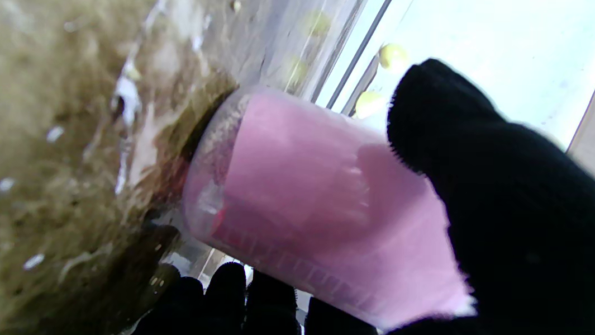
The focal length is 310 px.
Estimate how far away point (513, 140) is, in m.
0.053
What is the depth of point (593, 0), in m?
0.437
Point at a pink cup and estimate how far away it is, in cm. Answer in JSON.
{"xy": [305, 200], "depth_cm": 8.7}
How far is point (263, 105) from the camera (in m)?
0.095
